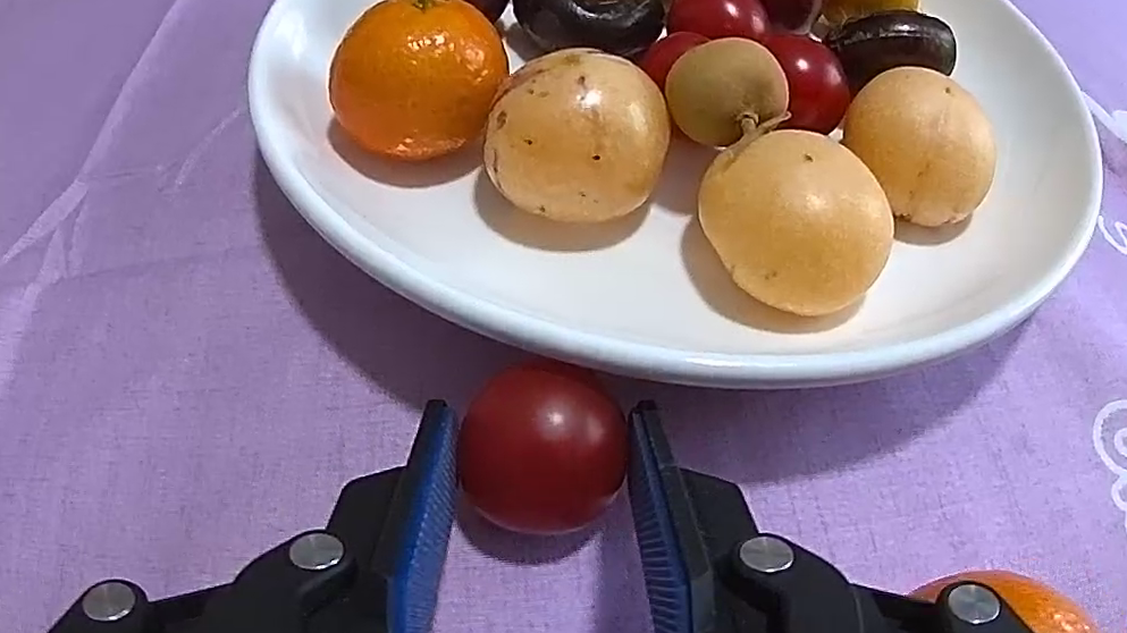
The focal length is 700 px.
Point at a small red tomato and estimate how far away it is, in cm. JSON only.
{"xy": [543, 441], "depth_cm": 11.1}
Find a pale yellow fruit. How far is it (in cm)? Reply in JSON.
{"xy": [922, 134], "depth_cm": 15.4}
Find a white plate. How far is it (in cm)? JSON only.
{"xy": [631, 297], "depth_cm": 15.4}
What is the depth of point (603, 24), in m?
0.201
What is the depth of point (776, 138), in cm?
14.5
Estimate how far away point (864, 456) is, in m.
0.136
